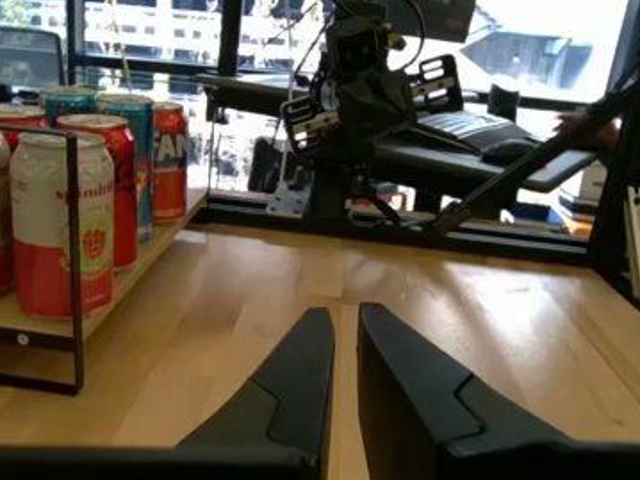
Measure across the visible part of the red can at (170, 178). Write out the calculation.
Actual span ≈ 12.3 cm
Endpoints: (170, 102), (170, 222)
Span in the image = 222 − 102 = 120 px
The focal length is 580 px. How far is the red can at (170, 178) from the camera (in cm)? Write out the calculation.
Depth = focal length × actual span / span in the image = 580 × 12.3 / 120 = 59.5 cm
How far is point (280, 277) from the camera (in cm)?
61.8
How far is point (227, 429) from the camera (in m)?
0.061
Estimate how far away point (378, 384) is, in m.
0.083
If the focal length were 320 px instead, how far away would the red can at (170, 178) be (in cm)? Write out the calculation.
Depth = focal length × actual span / span in the image = 320 × 12.3 / 120 = 32.8 cm
